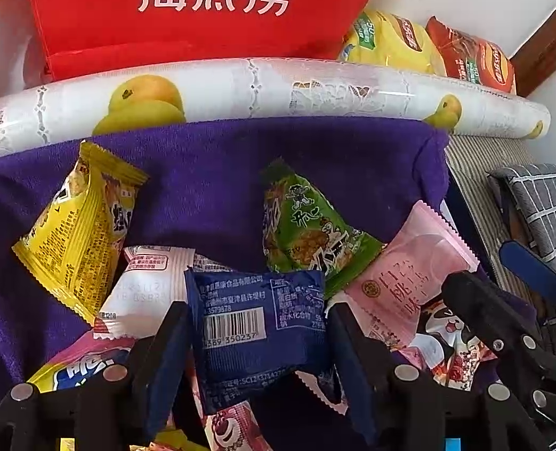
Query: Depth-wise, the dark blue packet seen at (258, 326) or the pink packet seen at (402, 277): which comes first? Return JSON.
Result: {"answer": "dark blue packet"}
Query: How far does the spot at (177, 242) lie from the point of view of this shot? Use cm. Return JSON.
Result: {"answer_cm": 17.9}
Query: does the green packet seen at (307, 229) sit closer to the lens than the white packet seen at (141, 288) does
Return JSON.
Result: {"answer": false}
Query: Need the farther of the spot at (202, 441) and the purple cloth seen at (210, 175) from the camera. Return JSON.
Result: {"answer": "purple cloth seen at (210, 175)"}
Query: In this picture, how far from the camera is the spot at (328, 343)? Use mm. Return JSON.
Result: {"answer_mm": 106}
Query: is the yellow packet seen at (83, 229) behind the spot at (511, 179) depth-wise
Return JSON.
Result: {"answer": false}
